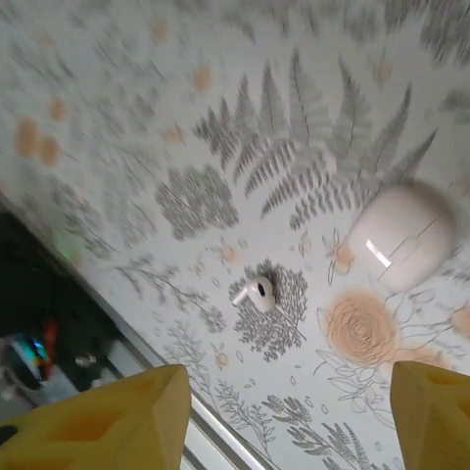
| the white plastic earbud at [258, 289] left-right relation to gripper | Left. |
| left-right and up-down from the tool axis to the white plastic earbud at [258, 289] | Left: 17 millimetres, down: 54 millimetres. |
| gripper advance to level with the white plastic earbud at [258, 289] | 123 millimetres. |
